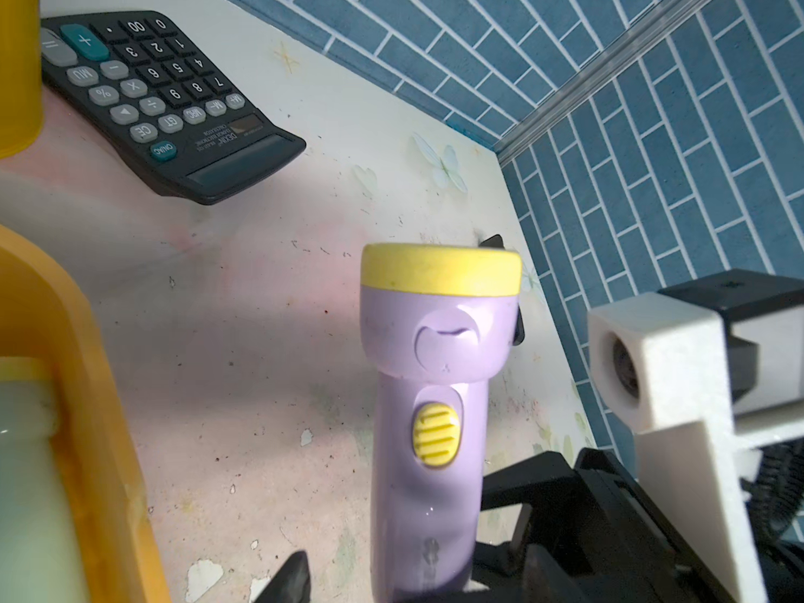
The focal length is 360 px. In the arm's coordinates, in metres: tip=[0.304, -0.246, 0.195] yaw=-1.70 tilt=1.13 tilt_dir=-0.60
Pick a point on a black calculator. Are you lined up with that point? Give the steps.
Black calculator: pixel (123, 64)
Going straight down, the gripper lands at: (378, 552)
Error right in the image ≈ -0.121 m
Error up in the image ≈ 0.270 m
Image right, in the arm's axes = (cos(yaw), sin(yaw)) = (cos(-1.70), sin(-1.70)) = (-0.129, -0.992)
Image up, in the arm's axes = (-sin(yaw), cos(yaw)) = (0.992, -0.129)
Move = error right · image right + error up · image up = -0.121 · (-0.129, -0.992) + 0.270 · (0.992, -0.129) = (0.283, 0.085) m
Target = tip + move = (0.304, -0.246) + (0.283, 0.085) = (0.587, -0.161) m
Length of the move = √(0.283² + 0.085²) = 0.295 m
Lined up (within 0.02 m)? 0.295 ≥ 0.02, so no
